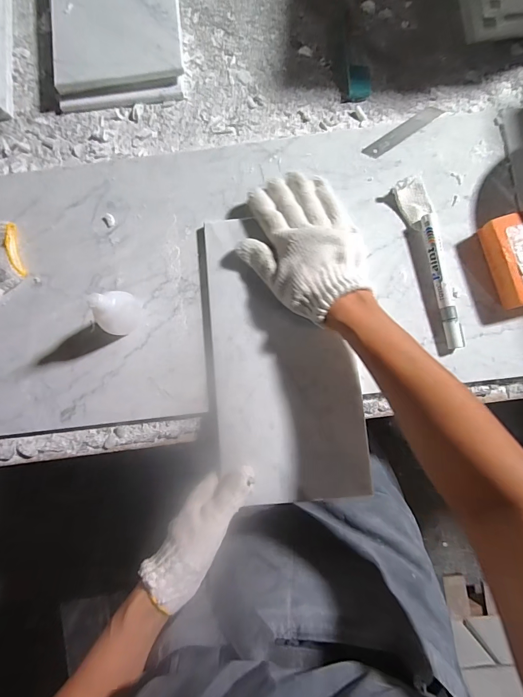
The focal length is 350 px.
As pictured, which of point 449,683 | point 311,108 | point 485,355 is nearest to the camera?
point 449,683

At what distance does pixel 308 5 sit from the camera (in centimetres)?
44.2

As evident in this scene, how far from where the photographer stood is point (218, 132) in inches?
16.70

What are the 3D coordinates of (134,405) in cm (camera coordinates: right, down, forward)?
(-13.8, 6.1, 37.7)

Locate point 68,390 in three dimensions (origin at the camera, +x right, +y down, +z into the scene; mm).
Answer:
(-212, 46, 382)

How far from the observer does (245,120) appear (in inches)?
16.73

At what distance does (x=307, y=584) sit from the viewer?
1.014 feet

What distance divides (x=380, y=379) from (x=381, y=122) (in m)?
0.32

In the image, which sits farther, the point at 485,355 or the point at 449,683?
the point at 485,355

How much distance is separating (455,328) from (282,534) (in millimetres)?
287

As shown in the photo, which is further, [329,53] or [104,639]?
[329,53]

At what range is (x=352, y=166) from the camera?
15.82 inches

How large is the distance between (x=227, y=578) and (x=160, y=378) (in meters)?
0.21

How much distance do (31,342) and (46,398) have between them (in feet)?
0.22

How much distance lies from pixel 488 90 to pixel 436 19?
11.5cm

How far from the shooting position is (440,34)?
43.4cm

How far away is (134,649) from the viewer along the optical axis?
0.967 ft

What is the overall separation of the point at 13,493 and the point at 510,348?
143.8 centimetres

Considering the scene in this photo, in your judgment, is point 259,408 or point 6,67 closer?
point 259,408

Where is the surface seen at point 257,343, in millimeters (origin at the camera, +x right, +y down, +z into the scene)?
(-4, -5, 366)

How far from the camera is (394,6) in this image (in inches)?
17.38

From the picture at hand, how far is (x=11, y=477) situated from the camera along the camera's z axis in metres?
1.16

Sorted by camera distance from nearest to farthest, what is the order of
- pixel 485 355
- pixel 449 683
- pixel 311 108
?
pixel 449 683 < pixel 485 355 < pixel 311 108
